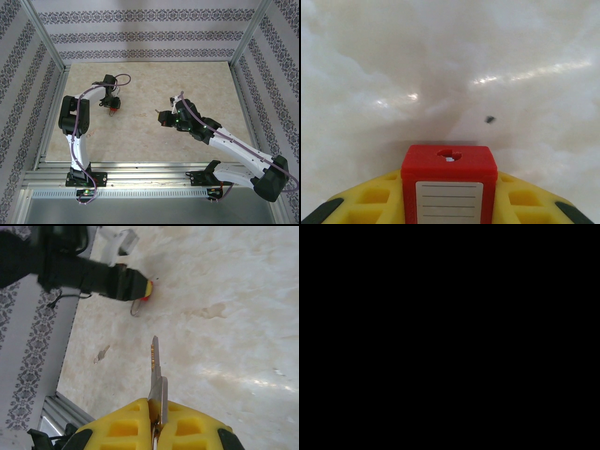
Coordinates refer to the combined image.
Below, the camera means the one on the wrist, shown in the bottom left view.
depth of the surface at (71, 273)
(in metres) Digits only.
0.288
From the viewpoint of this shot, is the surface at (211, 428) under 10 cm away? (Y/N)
Y
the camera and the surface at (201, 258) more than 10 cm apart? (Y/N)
Y
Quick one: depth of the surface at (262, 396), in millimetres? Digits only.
234
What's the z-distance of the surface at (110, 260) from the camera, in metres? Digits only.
0.329
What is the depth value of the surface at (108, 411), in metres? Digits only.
0.428
